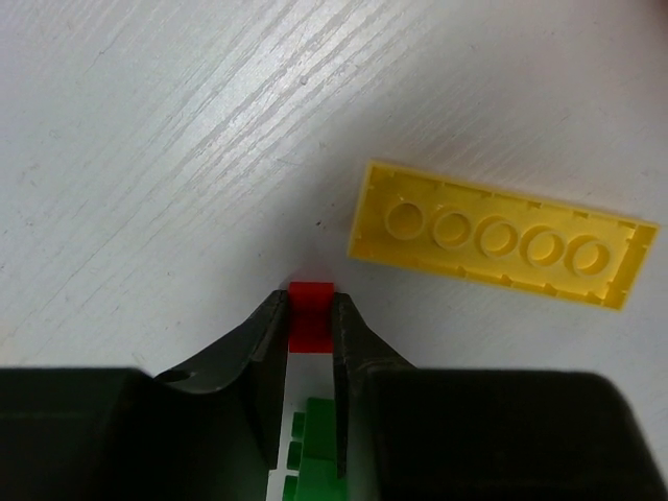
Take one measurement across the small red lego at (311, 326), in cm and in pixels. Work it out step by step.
Real size ≈ 2.7 cm
Edge pixels: (311, 282), (311, 353)
Size in the image = 353 − 282 = 71 px
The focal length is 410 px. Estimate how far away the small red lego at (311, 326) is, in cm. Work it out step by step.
Depth = focal length × real size / size in the image = 410 × 2.7 / 71 = 15.6 cm
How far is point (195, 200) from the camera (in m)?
0.142
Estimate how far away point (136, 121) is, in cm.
13.4
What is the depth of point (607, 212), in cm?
14.0
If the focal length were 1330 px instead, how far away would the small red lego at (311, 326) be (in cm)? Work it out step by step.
Depth = focal length × real size / size in the image = 1330 × 2.7 / 71 = 50.6 cm
